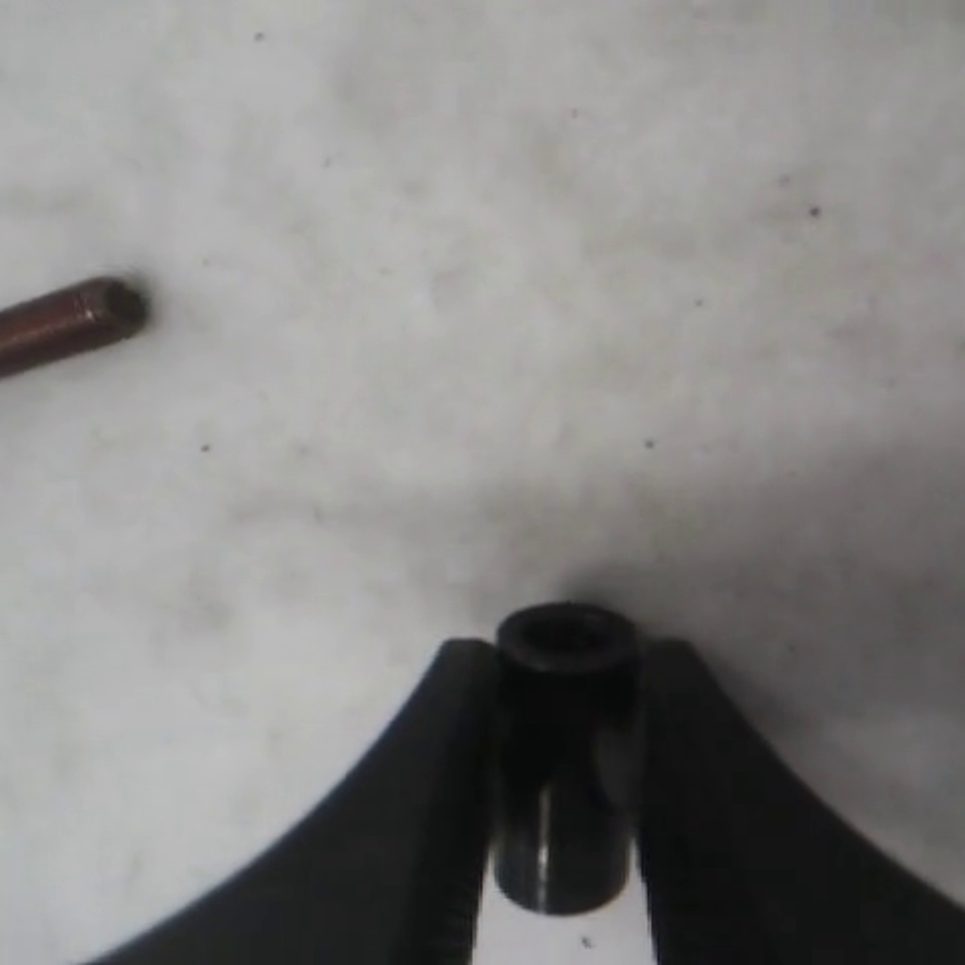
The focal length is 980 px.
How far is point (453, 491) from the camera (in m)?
0.13
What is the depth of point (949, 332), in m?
0.10
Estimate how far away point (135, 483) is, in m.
0.15
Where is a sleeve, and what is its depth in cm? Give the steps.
Position in the image: (563, 764)
Endpoints: (563, 916), (572, 604)
Span in pixels = sqrt((572 - 563)**2 + (916 - 604)**2) = 312 px
Real span ~ 3.4 cm
Distance from the camera = focal length * real span / span in pixels = 980 * 3.4 / 312 = 10.7 cm
